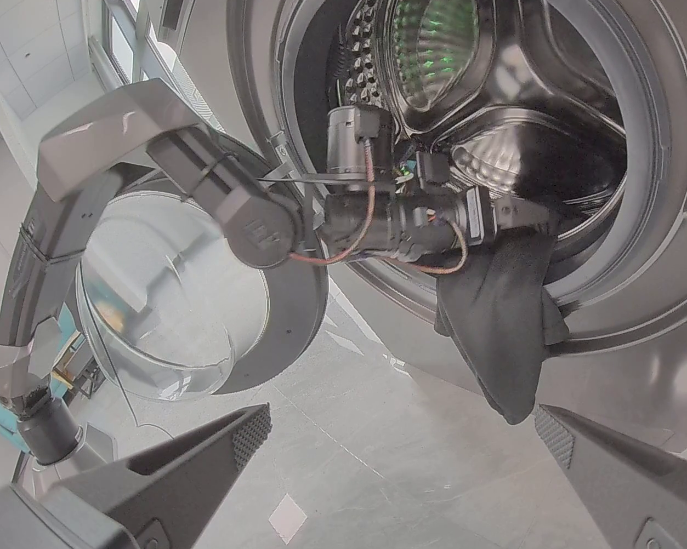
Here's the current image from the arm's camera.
Query: Please identify which of the point at (x=239, y=297) and the point at (x=592, y=336) is nearest the camera.
Result: point at (x=592, y=336)
Query: Tell which is farther away: the point at (x=415, y=424) or the point at (x=548, y=299).
Result: point at (x=415, y=424)
Query: is the point at (x=403, y=407) further away than 14 inches from cam
Result: Yes.
Query: Using depth, how far is the point at (x=443, y=481) from the point at (x=592, y=336), in inches? No need to be exact.
Result: 15
Query: From this vantage point, how far off is the point at (x=443, y=481), in inches? No need to be exact.
Result: 16
Query: please estimate depth for the point at (x=234, y=84)
(in inches) No need to be exact.
Result: 11
Query: what's the real distance the point at (x=234, y=84) to the point at (x=415, y=424)
(in inches) No need to be exact.
Result: 25
